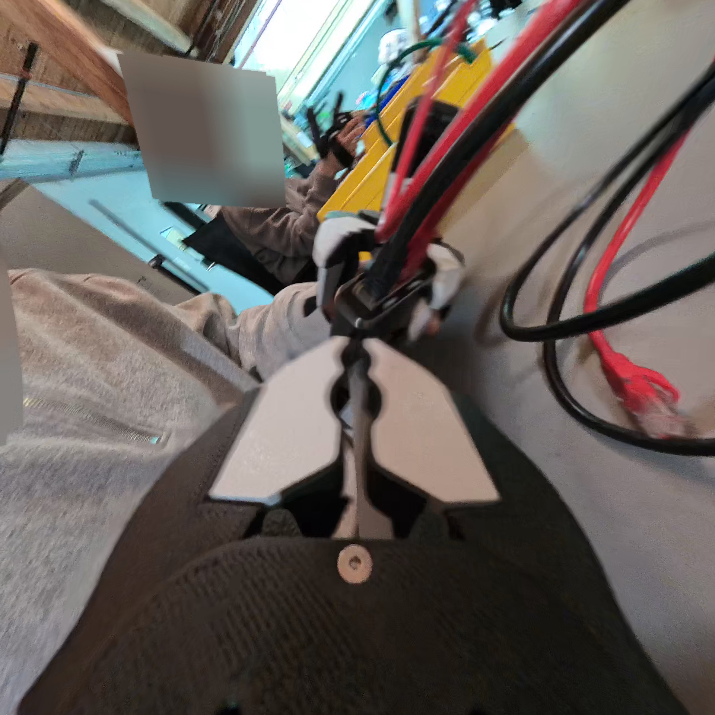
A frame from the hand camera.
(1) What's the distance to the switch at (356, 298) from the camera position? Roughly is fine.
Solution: 15 centimeters
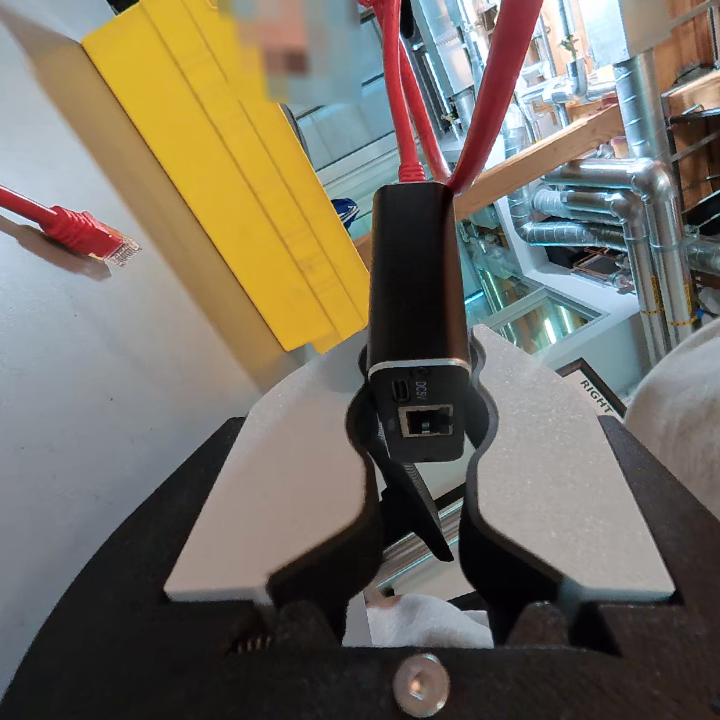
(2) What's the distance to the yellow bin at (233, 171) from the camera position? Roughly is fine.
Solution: 39 centimeters
